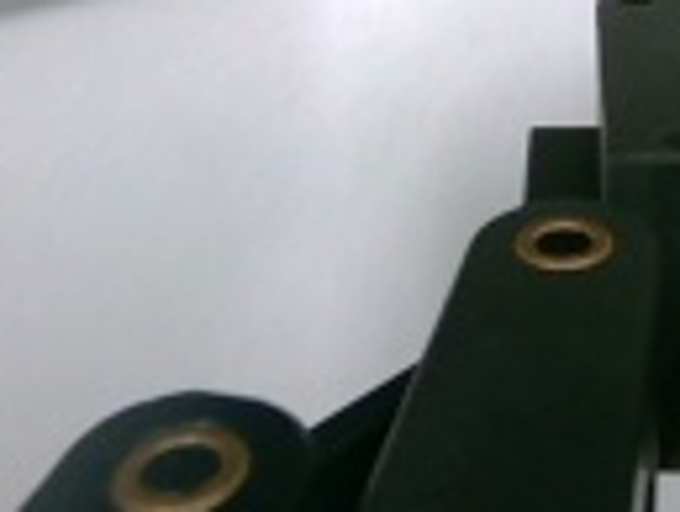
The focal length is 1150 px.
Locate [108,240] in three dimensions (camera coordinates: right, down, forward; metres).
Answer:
(-0.022, -0.002, 0.121)

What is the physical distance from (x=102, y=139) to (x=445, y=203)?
35mm

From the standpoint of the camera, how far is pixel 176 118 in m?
0.123

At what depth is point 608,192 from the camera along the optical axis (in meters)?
0.078

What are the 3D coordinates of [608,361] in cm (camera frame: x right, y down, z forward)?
(1.5, 0.6, 6.2)

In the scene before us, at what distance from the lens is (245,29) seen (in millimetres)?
126

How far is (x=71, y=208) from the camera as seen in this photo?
4.79 inches

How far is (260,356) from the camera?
117 mm

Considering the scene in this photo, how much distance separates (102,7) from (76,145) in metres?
0.016

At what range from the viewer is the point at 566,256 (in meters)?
0.074

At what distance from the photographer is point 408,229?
12.0cm

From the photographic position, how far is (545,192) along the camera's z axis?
85 mm

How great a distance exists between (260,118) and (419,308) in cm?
2.6

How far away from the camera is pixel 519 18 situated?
125 mm

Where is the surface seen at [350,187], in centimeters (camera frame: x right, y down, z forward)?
(0.2, -0.7, 12.1)
